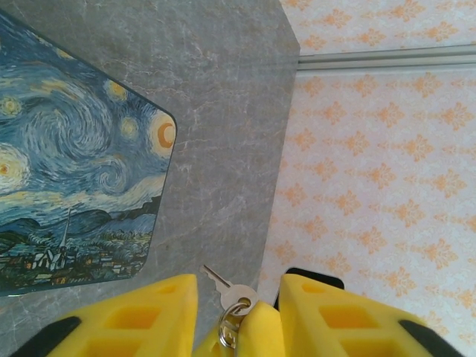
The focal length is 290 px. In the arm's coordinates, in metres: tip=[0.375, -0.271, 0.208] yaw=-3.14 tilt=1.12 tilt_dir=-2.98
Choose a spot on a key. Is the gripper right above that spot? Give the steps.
Key: at (247, 295)
Spot straight below the gripper: (25, 220)
Gap right in the image ≈ 0.015 m
Gap up in the image ≈ -0.015 m
Image right, in the arm's axes = (cos(yaw), sin(yaw)) = (cos(-3.14), sin(-3.14)) = (-1.000, -0.002)
Image up, in the arm's axes = (-sin(yaw), cos(yaw)) = (0.002, -1.000)
Move = gap right · image right + gap up · image up = 0.015 · (-1.000, -0.002) + (-0.015) · (0.002, -1.000) = (-0.015, 0.015) m
Goal = tip + move = (0.375, -0.271) + (-0.015, 0.015) = (0.360, -0.256) m
Length of the move = √((-0.015)² + 0.015²) = 0.021 m
Lined up (within 0.02 m)? 0.021 ≥ 0.02, so no
